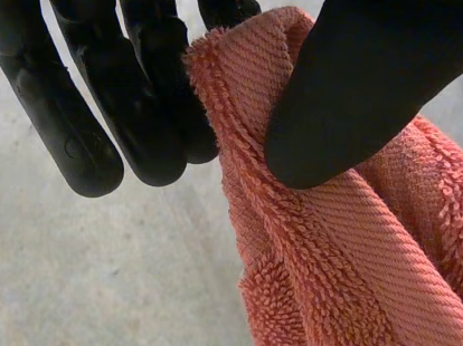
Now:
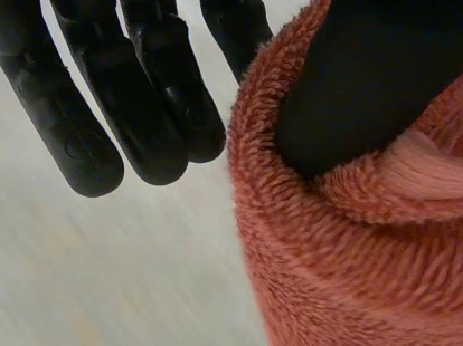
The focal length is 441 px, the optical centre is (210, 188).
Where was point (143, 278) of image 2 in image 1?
[26, 249]
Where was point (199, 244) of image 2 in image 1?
[82, 238]
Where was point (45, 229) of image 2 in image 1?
out of view
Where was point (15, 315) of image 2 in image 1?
out of view
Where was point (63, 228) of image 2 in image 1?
out of view
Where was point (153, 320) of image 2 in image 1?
[21, 286]
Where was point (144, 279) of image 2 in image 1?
[26, 250]
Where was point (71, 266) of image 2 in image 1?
out of view
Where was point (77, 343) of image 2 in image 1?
out of view
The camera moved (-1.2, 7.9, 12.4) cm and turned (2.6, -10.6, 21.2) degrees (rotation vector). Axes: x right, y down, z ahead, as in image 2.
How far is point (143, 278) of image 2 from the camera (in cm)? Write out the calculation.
Match in image 1: (26, 249)
Lens distortion: small
Without the rotation = (26, 249) rotated by (-2.6, 10.6, -21.2) degrees = (149, 311)
Parallax in y = 311 - 278 = 33 px
Pixels from centre = 311 - 188 = 123 px
Depth = (focal length * move down - pixels from centre * move ahead) / parallax = (441 * 7.9 - 123 * 12.4) / 33 = (3483.9 - 1525.2) / 33 = 1958.7 / 33 = 59.4 cm
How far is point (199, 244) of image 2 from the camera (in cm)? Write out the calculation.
Match in image 1: (82, 238)
Lens distortion: small
Without the rotation = (82, 238) rotated by (-2.6, 10.6, -21.2) degrees = (194, 283)
Parallax in y = 283 - 244 = 39 px
Pixels from centre = 283 - 188 = 95 px
Depth = (focal length * move down - pixels from centre * move ahead) / parallax = (441 * 7.9 - 95 * 12.4) / 39 = (3483.9 - 1178) / 39 = 2305.9 / 39 = 59.1 cm
